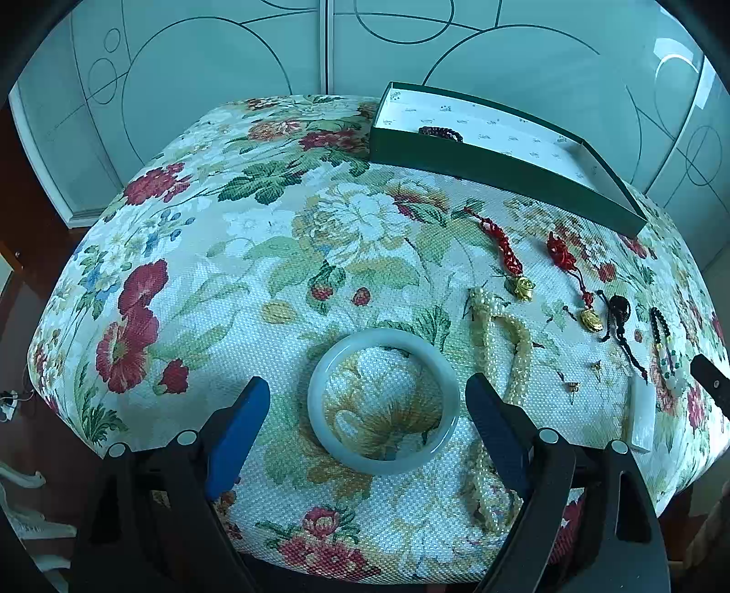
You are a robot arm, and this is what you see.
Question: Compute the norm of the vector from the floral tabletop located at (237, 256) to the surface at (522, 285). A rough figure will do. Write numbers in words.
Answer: Seven inches.

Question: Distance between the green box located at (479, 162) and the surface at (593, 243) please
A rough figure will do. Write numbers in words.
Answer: Five inches.

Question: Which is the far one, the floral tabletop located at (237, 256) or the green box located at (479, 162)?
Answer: The green box.

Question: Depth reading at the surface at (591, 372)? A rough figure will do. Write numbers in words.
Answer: Five inches.

